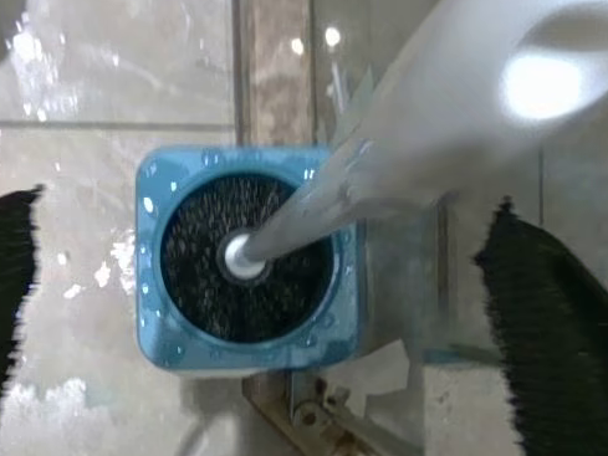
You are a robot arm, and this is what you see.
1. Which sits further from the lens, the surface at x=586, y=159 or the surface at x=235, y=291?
surface at x=586, y=159
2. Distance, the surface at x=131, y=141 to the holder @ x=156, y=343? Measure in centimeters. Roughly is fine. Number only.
21
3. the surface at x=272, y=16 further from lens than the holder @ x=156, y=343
Yes
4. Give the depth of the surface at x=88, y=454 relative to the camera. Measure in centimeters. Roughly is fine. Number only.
51
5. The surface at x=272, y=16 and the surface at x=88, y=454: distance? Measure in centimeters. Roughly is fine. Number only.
31
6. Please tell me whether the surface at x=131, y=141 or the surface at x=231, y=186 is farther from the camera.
surface at x=131, y=141
